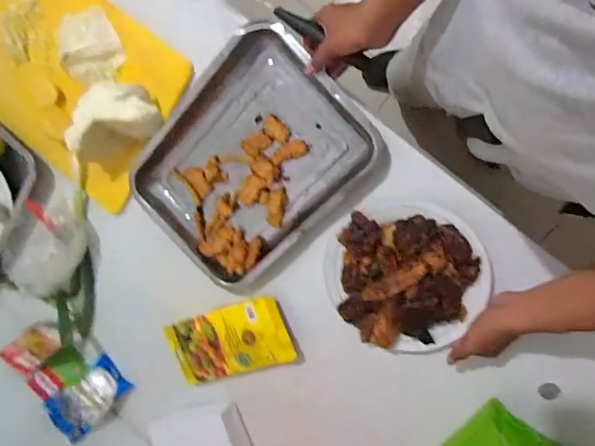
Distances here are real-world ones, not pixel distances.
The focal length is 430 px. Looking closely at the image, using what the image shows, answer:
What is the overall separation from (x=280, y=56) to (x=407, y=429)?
0.608m

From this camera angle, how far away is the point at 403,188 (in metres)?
0.582

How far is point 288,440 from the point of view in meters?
0.723

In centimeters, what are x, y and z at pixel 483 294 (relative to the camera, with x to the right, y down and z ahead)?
(24.3, 9.4, 56.4)

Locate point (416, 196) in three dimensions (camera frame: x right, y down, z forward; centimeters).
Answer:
(16.0, -3.6, 57.9)

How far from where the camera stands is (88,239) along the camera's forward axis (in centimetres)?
75.3

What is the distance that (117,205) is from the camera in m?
0.730

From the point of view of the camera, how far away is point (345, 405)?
0.739 m

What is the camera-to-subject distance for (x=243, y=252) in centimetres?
67.3

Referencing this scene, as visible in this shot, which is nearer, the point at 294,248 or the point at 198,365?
the point at 294,248

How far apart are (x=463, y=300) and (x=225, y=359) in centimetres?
38.3

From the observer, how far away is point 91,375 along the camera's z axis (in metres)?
0.780

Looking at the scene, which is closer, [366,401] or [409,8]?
[409,8]

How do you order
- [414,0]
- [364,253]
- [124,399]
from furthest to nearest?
[124,399]
[364,253]
[414,0]

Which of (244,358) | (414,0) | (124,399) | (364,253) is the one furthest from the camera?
(124,399)

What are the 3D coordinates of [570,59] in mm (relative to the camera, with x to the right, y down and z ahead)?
(143, -86, 226)

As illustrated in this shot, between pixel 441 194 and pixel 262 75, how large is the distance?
0.298 m

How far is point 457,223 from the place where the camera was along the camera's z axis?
0.569 m

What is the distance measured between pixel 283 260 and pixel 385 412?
318mm

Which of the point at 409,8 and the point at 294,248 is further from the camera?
the point at 294,248

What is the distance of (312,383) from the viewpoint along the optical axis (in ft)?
2.472

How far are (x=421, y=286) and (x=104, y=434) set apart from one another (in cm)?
66.1

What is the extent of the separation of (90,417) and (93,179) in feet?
1.403
